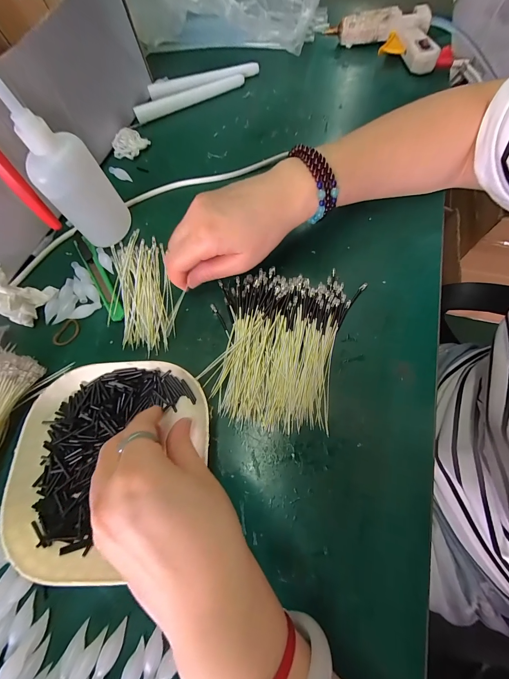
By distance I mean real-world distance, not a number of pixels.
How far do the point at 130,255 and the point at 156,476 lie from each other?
0.224m

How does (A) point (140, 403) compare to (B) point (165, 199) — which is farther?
(B) point (165, 199)

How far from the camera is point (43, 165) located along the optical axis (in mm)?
219

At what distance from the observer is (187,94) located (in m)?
0.362

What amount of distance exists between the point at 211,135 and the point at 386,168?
0.228m

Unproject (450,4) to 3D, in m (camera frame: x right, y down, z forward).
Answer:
(0.460, -0.783, 0.610)

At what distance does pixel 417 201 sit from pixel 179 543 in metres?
0.346

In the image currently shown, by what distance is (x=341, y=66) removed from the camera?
36.7cm

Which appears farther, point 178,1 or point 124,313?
point 178,1

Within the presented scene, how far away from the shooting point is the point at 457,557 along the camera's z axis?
0.947 ft

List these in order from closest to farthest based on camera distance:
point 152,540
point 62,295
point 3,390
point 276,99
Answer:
point 152,540
point 3,390
point 62,295
point 276,99

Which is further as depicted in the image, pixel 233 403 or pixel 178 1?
pixel 178 1

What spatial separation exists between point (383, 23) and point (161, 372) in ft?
1.731

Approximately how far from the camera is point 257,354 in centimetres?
22.0

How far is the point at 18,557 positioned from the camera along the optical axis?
185mm

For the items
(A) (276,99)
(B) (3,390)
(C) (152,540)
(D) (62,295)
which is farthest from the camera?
(A) (276,99)

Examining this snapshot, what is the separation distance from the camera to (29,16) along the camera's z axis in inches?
13.66

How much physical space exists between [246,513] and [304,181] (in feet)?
0.828

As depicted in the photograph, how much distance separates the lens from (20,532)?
194mm

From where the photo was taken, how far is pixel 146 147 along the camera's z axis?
13.37 inches

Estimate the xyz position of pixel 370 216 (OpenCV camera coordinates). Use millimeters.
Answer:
(120, -126, 273)

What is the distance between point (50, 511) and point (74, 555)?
0.035 metres

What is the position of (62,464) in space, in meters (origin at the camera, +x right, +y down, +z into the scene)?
(-0.142, 0.093, 0.210)
